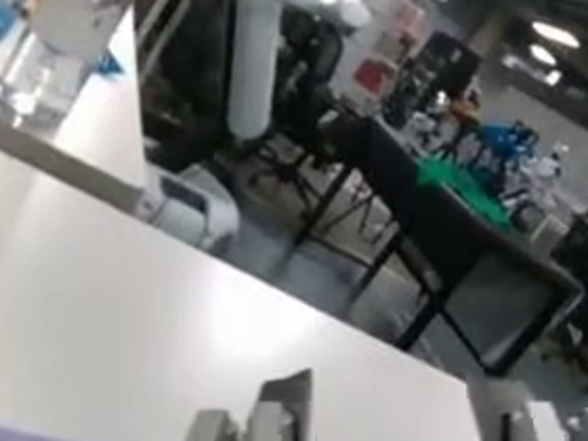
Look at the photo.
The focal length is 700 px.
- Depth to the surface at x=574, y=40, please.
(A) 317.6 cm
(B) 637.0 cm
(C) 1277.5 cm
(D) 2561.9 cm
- (B) 637.0 cm
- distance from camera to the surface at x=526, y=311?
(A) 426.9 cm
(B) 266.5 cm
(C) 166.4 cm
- (B) 266.5 cm
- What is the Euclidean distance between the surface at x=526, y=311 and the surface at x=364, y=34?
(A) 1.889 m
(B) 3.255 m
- (B) 3.255 m
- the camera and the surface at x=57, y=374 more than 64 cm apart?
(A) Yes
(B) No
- (B) No
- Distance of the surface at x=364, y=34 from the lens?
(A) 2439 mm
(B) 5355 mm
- (B) 5355 mm
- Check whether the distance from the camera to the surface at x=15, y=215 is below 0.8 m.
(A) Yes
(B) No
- (A) Yes
